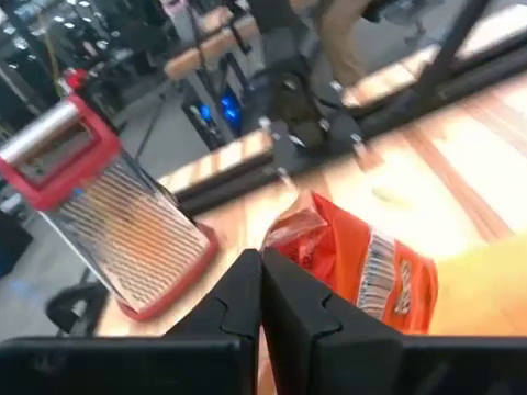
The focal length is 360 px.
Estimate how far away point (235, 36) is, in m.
1.61
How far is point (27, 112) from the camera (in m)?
4.57
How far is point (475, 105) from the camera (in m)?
0.43
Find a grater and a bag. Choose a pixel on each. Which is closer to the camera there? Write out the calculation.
Grater: pixel (113, 214), depth: about 39.7 cm
Bag: pixel (367, 267), depth: about 11.9 cm
Compare the depths: 11.9 < 39.7
Closer to the camera: bag
